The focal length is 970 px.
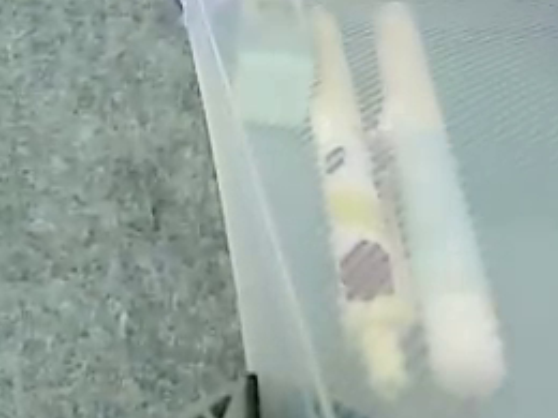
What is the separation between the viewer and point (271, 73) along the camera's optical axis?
0.223m

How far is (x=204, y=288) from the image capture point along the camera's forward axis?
0.871 feet

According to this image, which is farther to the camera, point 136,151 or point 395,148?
point 136,151

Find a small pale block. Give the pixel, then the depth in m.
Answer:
[273,78], 0.222 m

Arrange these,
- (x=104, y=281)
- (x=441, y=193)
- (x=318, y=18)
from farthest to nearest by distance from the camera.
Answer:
(x=104, y=281) → (x=318, y=18) → (x=441, y=193)

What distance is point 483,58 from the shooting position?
232 millimetres

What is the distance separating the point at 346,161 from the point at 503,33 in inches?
2.67

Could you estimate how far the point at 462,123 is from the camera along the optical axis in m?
0.213

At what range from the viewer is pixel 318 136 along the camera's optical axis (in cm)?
20.7

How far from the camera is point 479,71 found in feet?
0.744

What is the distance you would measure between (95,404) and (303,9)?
11.7 cm

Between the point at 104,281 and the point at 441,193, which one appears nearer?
the point at 441,193

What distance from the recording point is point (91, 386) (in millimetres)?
261

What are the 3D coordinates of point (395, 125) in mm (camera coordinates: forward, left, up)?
(210, -25, 18)

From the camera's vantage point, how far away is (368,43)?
0.763 feet

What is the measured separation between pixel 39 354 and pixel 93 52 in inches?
3.17

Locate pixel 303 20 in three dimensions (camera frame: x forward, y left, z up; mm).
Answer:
(238, -6, 46)

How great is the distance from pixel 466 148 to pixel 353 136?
25 mm
